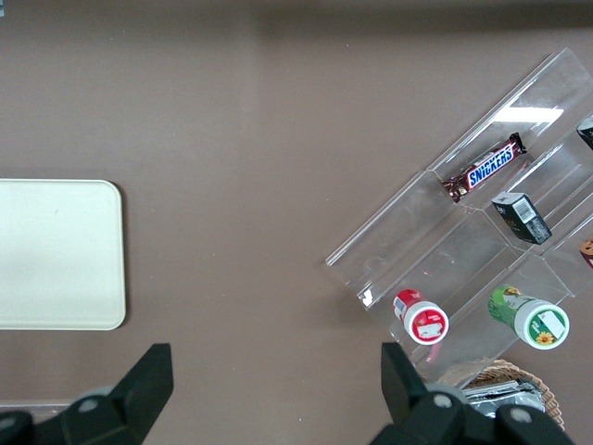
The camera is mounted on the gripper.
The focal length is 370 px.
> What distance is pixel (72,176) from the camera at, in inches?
23.9
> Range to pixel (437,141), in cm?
60.4
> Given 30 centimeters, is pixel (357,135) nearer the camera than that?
No
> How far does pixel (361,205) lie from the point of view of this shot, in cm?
61.2
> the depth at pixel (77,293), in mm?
623
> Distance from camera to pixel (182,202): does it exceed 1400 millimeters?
No
